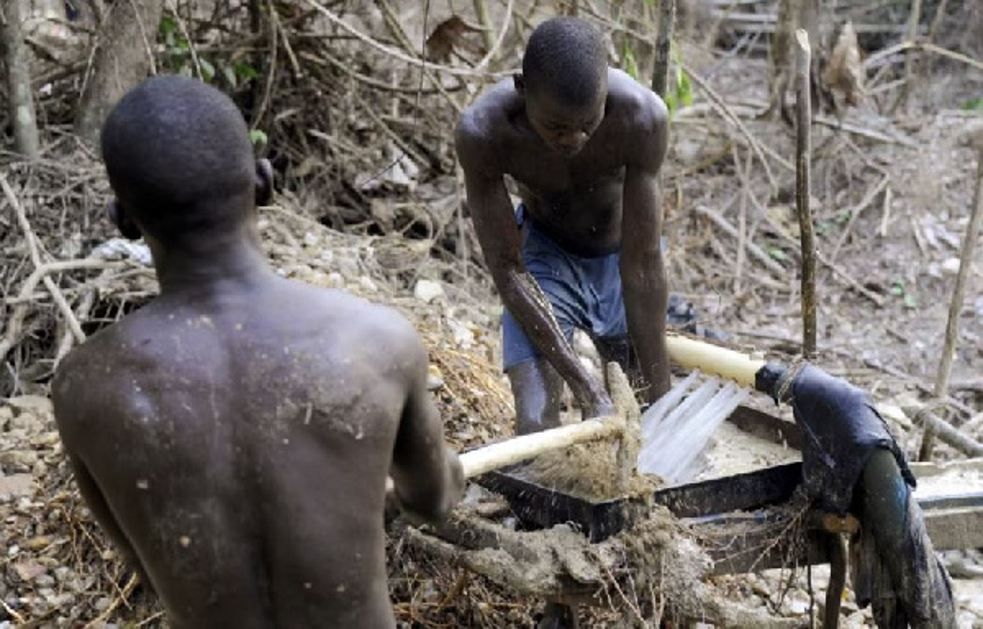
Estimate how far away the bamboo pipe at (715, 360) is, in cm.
379.7
